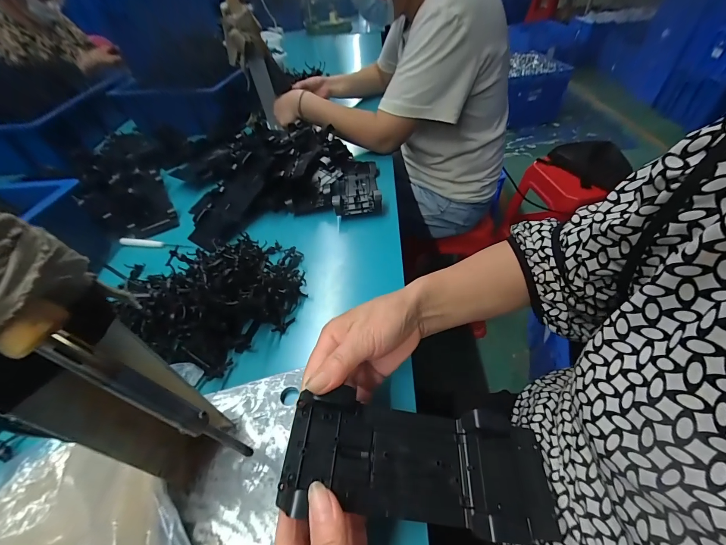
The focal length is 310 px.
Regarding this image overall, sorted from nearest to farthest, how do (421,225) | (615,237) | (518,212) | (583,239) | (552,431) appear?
1. (615,237)
2. (583,239)
3. (552,431)
4. (421,225)
5. (518,212)

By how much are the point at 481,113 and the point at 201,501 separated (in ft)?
2.434

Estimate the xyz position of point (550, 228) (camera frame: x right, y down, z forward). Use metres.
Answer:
(0.202, -0.048, 0.332)

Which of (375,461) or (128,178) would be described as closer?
(375,461)

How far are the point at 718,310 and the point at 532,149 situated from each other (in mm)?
2344

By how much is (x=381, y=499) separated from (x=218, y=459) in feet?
0.494

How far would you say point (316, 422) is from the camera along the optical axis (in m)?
0.227

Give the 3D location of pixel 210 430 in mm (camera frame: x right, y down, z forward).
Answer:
(-85, 88, 171)

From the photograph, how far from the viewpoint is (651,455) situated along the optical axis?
0.627 feet

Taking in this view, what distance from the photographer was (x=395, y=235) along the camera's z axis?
1.657ft

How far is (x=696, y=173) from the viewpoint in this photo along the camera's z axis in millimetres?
194

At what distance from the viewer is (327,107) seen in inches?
24.64

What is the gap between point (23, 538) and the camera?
206mm

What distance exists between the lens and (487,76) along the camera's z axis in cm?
57.8

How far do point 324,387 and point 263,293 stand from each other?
0.546ft

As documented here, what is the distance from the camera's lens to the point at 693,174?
0.641 feet

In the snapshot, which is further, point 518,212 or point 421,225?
point 518,212

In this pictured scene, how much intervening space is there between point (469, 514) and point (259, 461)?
169 millimetres

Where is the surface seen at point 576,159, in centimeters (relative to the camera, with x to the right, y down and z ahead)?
(70.1, -37.2, 100.9)

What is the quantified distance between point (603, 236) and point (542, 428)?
201 millimetres

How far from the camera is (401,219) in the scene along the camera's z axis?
0.797 metres

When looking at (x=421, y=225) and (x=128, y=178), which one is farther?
(x=421, y=225)

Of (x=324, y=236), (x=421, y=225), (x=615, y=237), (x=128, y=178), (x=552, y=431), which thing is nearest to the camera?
(x=615, y=237)
